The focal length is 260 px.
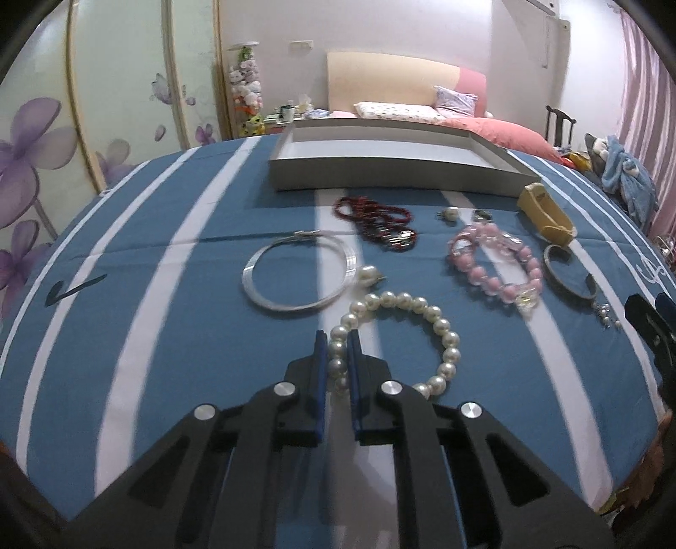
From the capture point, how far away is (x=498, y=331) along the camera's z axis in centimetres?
13.2

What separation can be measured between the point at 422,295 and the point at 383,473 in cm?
10.4

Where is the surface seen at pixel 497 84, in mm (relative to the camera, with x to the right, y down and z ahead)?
(1575, -1878, 1653)

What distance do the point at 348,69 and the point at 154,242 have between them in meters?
2.17

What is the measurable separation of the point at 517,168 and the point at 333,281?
1.065 ft

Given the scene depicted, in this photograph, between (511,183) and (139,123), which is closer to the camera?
(511,183)

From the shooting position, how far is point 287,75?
1645mm

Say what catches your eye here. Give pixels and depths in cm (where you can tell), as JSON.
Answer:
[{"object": "silver bangle", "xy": [296, 274]}, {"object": "grey tray", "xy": [392, 173], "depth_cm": 23.9}, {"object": "dark red bead string", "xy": [380, 223]}, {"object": "pink bead bracelet", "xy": [494, 261]}, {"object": "ring", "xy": [481, 216]}, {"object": "white pearl bracelet", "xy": [439, 321]}]

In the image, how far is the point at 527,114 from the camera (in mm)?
1824

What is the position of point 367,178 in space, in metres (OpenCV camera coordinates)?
(0.030, -0.096, 0.243)

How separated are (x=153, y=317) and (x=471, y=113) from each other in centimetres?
253.5

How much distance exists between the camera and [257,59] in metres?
1.50

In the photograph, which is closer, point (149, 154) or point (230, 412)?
point (230, 412)

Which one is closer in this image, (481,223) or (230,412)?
(230,412)

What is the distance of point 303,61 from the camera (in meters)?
1.57

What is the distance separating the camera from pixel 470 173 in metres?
0.24

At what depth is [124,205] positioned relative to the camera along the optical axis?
264 mm

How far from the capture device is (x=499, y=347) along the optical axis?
0.409ft
